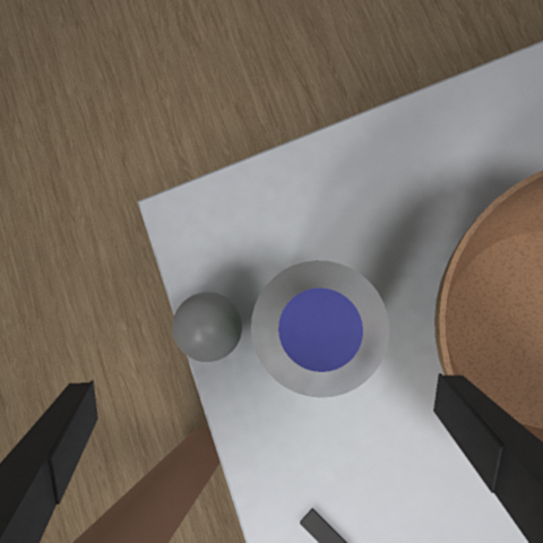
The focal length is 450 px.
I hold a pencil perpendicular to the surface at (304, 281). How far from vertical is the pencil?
around 56 degrees

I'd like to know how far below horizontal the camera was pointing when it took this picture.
around 82 degrees

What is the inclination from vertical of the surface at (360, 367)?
around 34 degrees

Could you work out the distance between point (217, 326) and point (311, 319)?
around 10cm

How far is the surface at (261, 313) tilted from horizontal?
around 56 degrees

